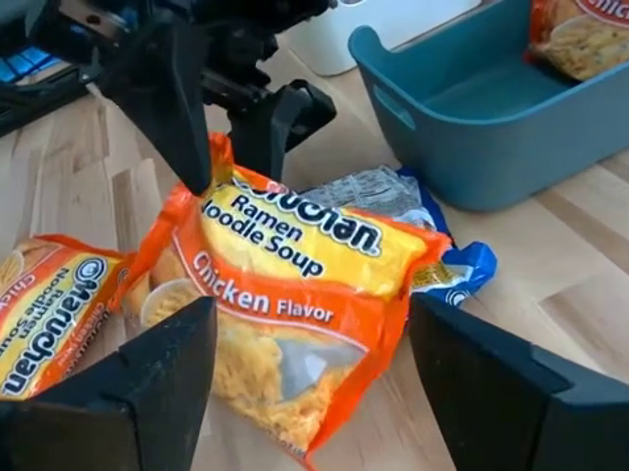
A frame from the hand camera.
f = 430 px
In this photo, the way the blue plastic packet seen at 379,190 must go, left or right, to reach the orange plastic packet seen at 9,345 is left.
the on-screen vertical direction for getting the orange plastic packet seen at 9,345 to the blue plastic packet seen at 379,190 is up
